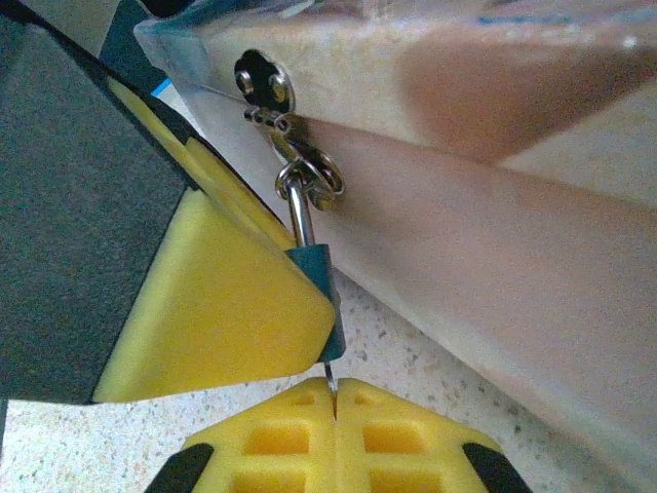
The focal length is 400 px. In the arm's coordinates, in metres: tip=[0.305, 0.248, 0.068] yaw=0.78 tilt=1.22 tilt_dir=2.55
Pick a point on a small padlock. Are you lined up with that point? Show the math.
Small padlock: at (314, 269)
Going straight down, the gripper lands at: (336, 399)
Gap right in the image ≈ 0.009 m (as if seen from straight overhead; perspective puts the point's pixel left of the landing spot)
Gap up in the image ≈ 0.018 m
Image right, in the arm's axes = (cos(yaw), sin(yaw)) = (cos(0.78), sin(0.78)) = (0.711, 0.703)
Image up, in the arm's axes = (-sin(yaw), cos(yaw)) = (-0.703, 0.711)
Move = gap right · image right + gap up · image up = 0.009 · (0.711, 0.703) + 0.018 · (-0.703, 0.711) = (-0.006, 0.019) m
Target = tip + move = (0.305, 0.248) + (-0.006, 0.019) = (0.299, 0.267) m
Length of the move = √((-0.006)² + 0.019²) = 0.01992 m
Lined up (within 0.02 m)? 0.01992 < 0.02, so yes
